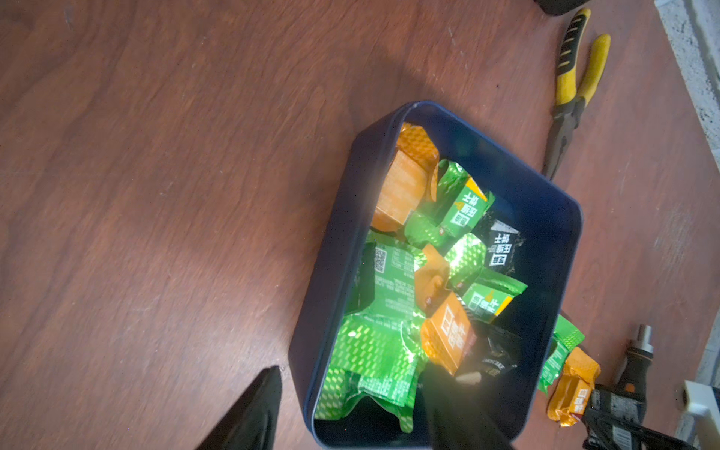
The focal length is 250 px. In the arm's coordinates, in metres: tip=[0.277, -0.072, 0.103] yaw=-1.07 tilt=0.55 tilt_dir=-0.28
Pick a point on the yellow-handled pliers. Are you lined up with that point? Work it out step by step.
Yellow-handled pliers: pixel (571, 99)
Going straight down, the gripper lands at: (325, 326)
Error right in the image ~ 0.269 m
Error up in the image ~ 0.157 m
Image right, in the arm's axes = (cos(yaw), sin(yaw)) = (cos(-1.07), sin(-1.07)) = (0.480, -0.877)
Image up, in the arm's axes = (-sin(yaw), cos(yaw)) = (0.877, 0.480)
Move = error right * image right + error up * image up = 0.269 * (0.480, -0.877) + 0.157 * (0.877, 0.480) = (0.267, -0.161) m
Goal = tip + move = (0.277, -0.072) + (0.267, -0.161) = (0.544, -0.233) m
Length of the move = sqrt(0.267**2 + (-0.161)**2) = 0.312 m
Lined up (within 0.02 m)? 0.312 >= 0.02, so no
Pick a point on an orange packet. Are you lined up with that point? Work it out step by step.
Orange packet: pixel (448, 338)
Going straight down, the gripper lands at: (325, 326)
Error right in the image ~ 0.091 m
Error up in the image ~ -0.028 m
Image right, in the arm's axes = (cos(yaw), sin(yaw)) = (cos(-1.07), sin(-1.07)) = (0.480, -0.877)
Image up, in the arm's axes = (-sin(yaw), cos(yaw)) = (0.877, 0.480)
Move = error right * image right + error up * image up = 0.091 * (0.480, -0.877) + (-0.028) * (0.877, 0.480) = (0.019, -0.093) m
Goal = tip + move = (0.277, -0.072) + (0.019, -0.093) = (0.296, -0.165) m
Length of the move = sqrt(0.019**2 + (-0.093)**2) = 0.095 m
Lined up (within 0.02 m)? 0.095 >= 0.02, so no
